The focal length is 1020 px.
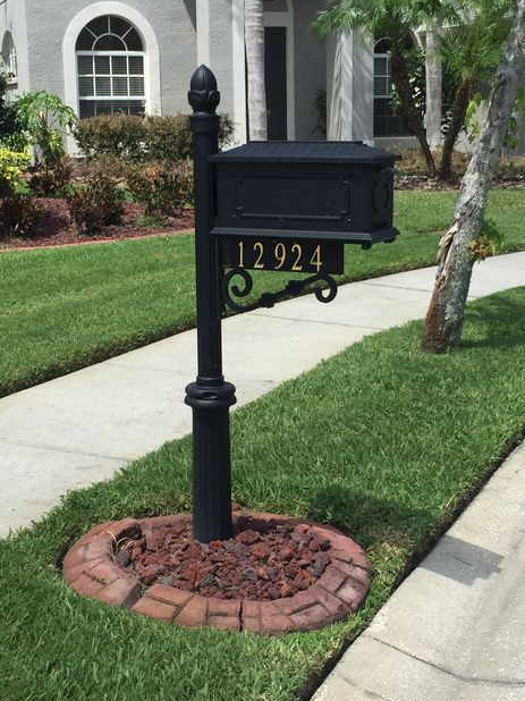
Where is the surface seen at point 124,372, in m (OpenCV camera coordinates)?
(-0.91, 0.15, 6.72)

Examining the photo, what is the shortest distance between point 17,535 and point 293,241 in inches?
67.6

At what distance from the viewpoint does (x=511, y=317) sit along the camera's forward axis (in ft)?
26.4

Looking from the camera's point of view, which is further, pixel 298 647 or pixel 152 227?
pixel 152 227

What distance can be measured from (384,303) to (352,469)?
13.7ft

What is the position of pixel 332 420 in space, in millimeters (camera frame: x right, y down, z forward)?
(378, 375, 5459)

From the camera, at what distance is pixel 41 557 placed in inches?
154

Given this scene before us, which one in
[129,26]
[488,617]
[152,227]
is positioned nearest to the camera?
[488,617]

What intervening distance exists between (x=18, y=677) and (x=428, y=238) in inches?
364

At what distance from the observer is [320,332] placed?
7.77m

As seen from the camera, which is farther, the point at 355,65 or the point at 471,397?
the point at 355,65

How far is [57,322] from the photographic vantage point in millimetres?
7714

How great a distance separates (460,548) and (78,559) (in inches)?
61.2

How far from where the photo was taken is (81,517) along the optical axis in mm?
4308

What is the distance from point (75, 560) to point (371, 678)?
125 cm

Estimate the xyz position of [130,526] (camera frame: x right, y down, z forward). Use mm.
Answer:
(-537, 719, 4145)

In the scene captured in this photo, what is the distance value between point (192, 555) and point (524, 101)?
4554 mm

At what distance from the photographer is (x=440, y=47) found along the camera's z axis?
17.6m

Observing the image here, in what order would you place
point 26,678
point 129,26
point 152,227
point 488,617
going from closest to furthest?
point 26,678, point 488,617, point 152,227, point 129,26

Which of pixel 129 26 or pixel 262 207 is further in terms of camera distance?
pixel 129 26

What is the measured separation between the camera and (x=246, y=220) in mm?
3509

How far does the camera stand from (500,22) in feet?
53.4

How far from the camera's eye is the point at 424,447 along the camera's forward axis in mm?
5039
